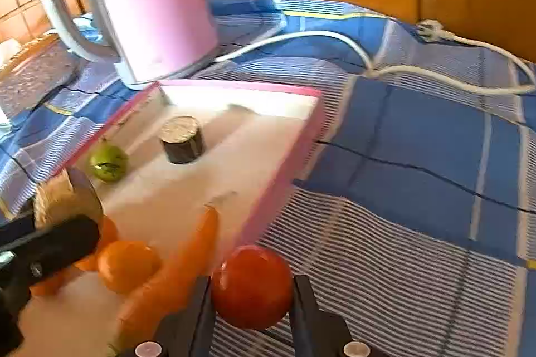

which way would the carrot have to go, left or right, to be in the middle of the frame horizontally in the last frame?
right
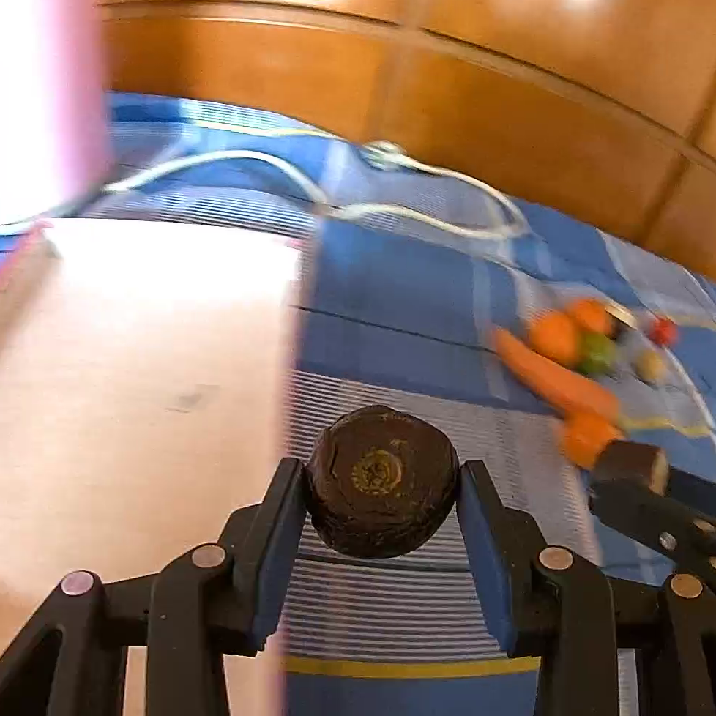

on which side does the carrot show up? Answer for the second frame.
right
